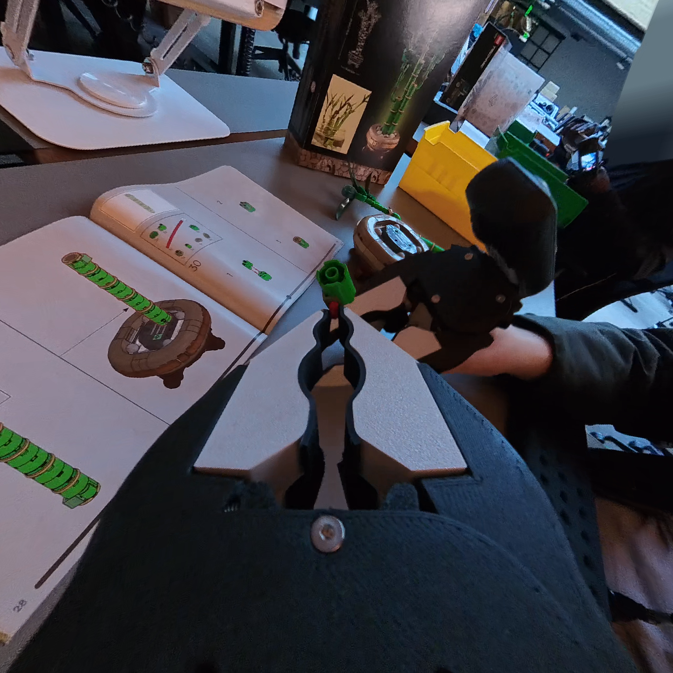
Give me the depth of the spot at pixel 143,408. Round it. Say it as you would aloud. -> seven inches
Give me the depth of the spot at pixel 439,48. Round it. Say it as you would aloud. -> fifteen inches
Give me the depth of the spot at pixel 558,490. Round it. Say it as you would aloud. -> ten inches
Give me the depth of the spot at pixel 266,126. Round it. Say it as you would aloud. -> eighteen inches
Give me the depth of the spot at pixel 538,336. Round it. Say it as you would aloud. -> eleven inches
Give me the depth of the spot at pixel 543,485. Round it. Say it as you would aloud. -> ten inches
